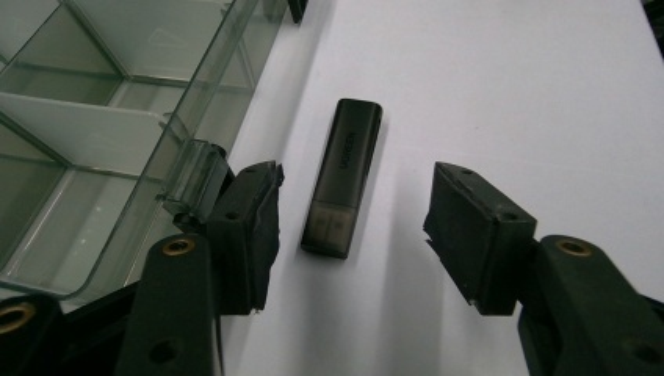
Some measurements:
Hey, how wide's the stick?
The stick: about 0.017 m.

How far would I have to move to get from the stick at column 342, row 177 to the box at column 94, row 118 in a straight line?
Somewhere around 0.078 m.

I'd like the distance from the camera to the stick.
The depth is 0.121 m.

